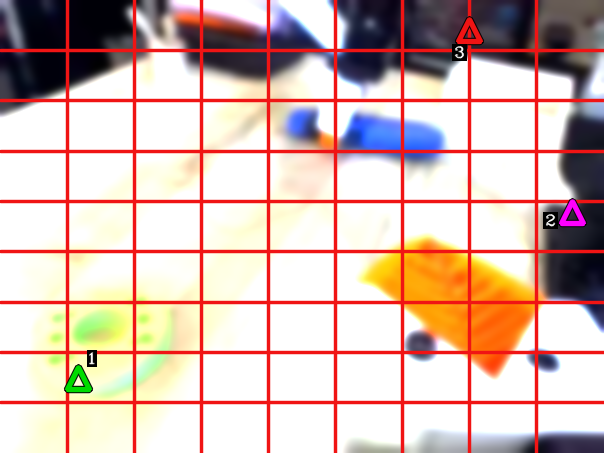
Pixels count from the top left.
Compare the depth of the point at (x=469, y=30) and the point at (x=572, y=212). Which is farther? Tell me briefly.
Farther: the point at (x=469, y=30)
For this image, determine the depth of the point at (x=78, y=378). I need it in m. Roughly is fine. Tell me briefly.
Looks like 0.30 m.
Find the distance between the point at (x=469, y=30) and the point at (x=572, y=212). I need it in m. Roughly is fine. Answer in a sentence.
It comes to 1.41 m.
